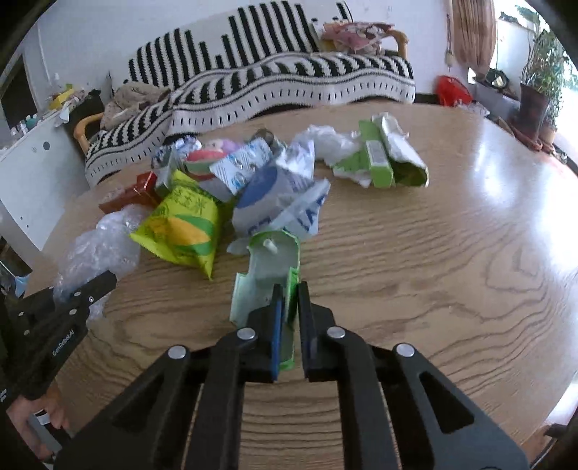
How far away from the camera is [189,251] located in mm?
157

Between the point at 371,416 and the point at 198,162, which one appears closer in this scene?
the point at 371,416

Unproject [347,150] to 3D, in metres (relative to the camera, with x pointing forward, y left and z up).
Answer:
(0.215, -0.060, 0.091)

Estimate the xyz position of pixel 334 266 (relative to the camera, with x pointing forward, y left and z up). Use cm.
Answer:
(16.0, -3.3, -2.1)

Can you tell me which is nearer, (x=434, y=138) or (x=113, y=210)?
(x=113, y=210)

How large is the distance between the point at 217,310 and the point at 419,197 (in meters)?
0.21

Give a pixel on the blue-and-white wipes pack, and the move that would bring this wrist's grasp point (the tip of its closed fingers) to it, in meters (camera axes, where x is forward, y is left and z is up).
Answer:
(285, 202), offset (0.014, 0.004, 0.059)

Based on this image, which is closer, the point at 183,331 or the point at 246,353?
the point at 246,353

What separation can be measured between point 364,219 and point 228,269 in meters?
0.12

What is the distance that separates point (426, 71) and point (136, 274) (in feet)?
7.65

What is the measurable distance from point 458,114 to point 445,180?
0.31 m

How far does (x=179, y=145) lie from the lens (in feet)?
1.03

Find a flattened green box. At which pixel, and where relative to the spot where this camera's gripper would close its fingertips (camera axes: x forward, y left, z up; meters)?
(379,159), offset (0.058, -0.083, 0.110)

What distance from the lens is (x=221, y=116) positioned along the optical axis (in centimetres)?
73.3

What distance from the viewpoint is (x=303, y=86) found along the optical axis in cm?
71.7

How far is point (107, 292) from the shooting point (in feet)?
0.49

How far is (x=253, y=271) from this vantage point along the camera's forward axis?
0.444 feet

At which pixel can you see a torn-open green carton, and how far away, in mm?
[269, 271], 131 mm

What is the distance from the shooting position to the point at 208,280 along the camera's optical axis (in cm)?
17.0

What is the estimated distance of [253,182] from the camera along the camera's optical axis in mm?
168
